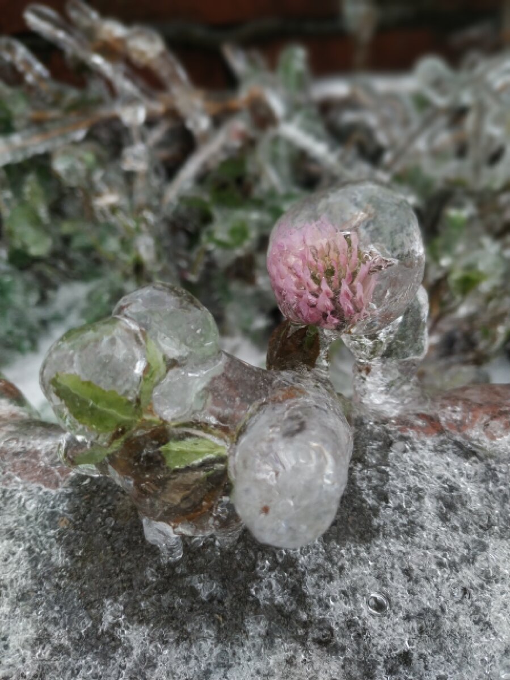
The green foliage at pixel (95, 404) and the pink flower bud at pixel (322, 274) sit about 5.9 cm from each other.
From where the picture was taken, the green foliage at pixel (95, 404) is about 21.2 cm away.
In this image, the depth of the clear ice shell at pixel (291, 468) is roughly 20.1 cm.
